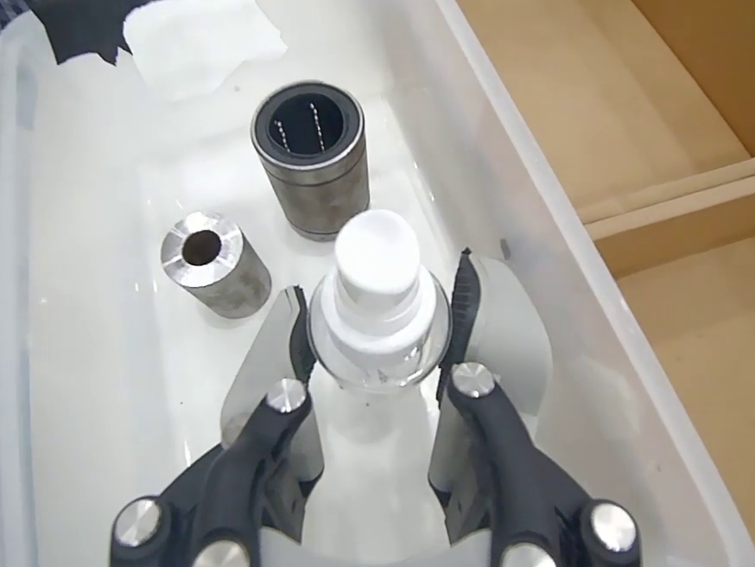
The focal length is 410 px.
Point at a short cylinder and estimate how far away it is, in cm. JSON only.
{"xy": [214, 265], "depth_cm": 18.3}
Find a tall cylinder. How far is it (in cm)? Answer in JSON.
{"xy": [312, 157], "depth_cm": 17.8}
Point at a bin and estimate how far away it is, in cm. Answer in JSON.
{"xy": [9, 283], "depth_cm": 13.7}
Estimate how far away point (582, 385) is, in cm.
15.1
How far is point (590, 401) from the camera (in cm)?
14.9
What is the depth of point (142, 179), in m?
0.255
